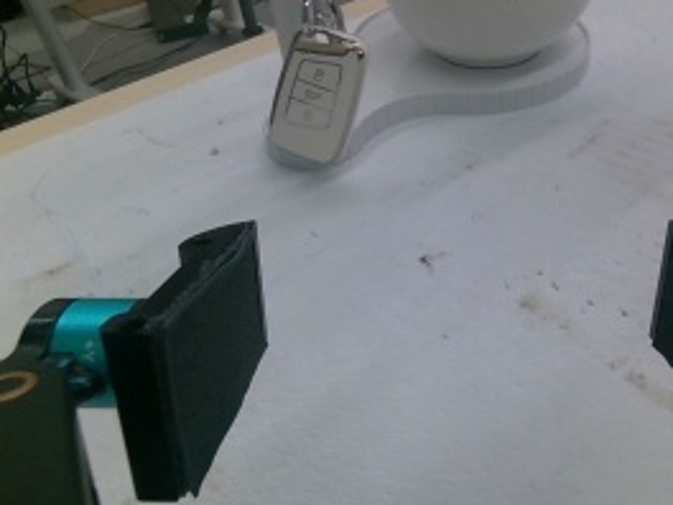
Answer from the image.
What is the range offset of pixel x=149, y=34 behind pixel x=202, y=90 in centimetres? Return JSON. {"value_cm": 168.5}
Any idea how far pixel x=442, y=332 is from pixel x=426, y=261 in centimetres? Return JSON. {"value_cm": 4.1}
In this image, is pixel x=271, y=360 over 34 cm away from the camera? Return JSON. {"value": false}
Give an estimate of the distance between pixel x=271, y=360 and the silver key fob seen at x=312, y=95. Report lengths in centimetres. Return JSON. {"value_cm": 14.0}
